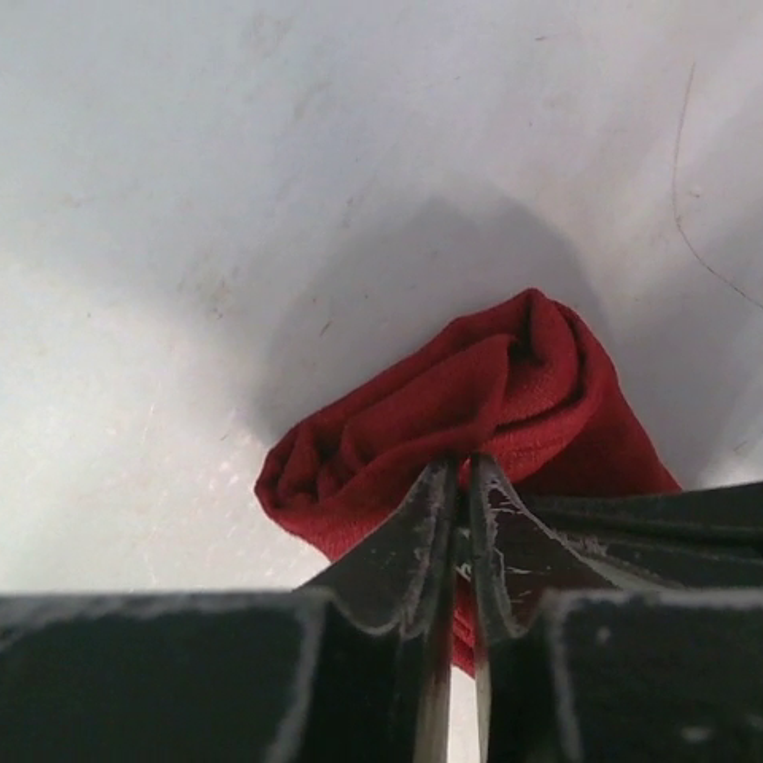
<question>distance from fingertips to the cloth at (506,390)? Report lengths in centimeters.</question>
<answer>~1.9 centimeters</answer>
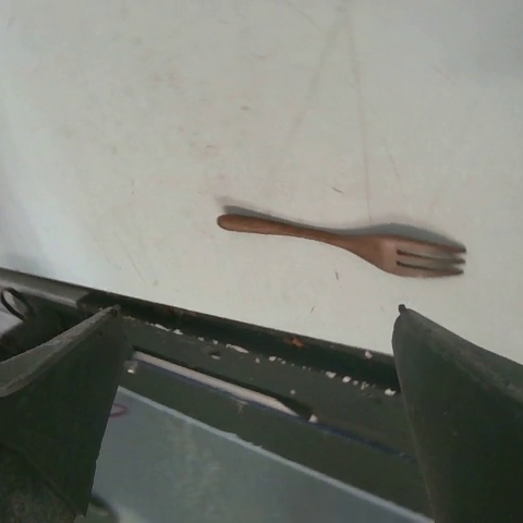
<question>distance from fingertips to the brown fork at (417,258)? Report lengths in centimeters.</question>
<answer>~14.0 centimeters</answer>
